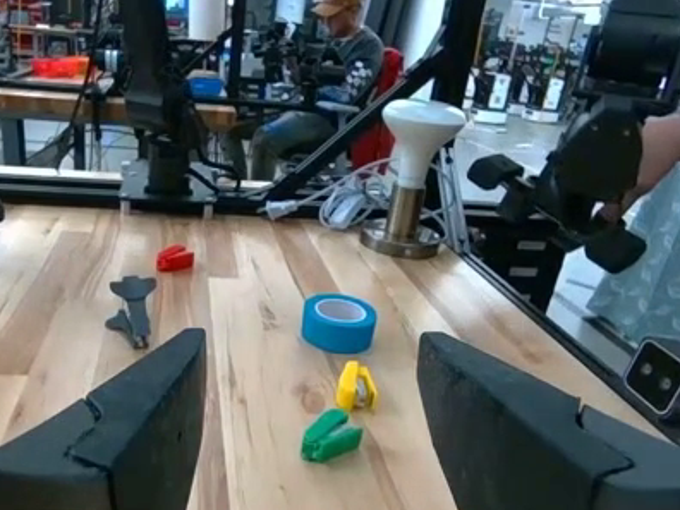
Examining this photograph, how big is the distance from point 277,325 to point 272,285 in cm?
7.5

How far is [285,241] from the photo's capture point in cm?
66.5

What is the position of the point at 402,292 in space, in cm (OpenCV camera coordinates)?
(6.1, 3.9, 57.8)

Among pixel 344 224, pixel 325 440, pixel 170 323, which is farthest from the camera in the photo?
pixel 344 224

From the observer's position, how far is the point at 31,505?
4.0 cm

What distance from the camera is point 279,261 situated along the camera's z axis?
1.975 ft

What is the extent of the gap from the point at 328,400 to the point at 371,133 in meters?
0.500

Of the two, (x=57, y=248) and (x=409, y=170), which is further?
(x=409, y=170)

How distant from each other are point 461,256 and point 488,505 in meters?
0.630

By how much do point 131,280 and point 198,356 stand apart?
35.8 cm

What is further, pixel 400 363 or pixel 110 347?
pixel 400 363

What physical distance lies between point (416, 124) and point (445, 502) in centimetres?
46.6

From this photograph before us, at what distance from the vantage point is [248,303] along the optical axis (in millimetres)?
507

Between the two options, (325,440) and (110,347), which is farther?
(110,347)

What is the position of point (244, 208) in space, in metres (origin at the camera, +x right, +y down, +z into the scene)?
(-0.127, -0.061, 0.726)

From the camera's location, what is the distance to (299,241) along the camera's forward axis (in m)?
0.671

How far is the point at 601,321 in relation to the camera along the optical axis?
3.464 meters

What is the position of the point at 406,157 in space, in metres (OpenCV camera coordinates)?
(0.076, -0.118, 0.692)

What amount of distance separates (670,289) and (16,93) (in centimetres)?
314.6

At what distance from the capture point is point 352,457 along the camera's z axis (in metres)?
0.341

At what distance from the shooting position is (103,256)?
0.552 meters

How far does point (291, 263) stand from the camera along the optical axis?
60.6 cm

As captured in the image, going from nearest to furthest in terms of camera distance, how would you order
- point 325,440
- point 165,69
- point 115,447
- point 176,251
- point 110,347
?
1. point 115,447
2. point 325,440
3. point 110,347
4. point 176,251
5. point 165,69
